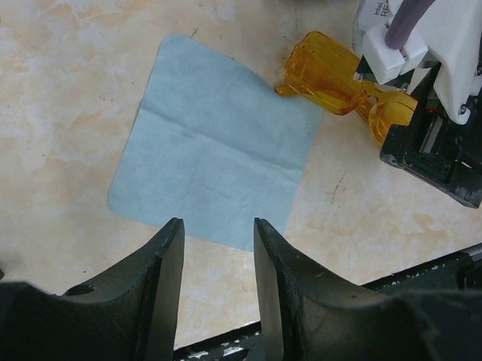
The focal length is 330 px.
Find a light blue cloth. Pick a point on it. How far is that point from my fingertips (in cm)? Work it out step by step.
Where the fingertips would meet: pixel (218, 227), depth ≈ 14.9 cm
Light blue cloth: pixel (209, 172), depth ≈ 25.0 cm
Ahead = object depth - fingertip depth = 25.0 - 14.9 = 10.1 cm
Right of the fingertips ≈ -0.7 cm
Down from the fingertips ≈ -2.8 cm
Total distance = √(ahead² + right² + down²) = √(10.1² + (-0.7)² + (-2.8)²) = 10.5 cm
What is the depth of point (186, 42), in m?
0.236
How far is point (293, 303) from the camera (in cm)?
7.1
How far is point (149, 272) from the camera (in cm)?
8.6
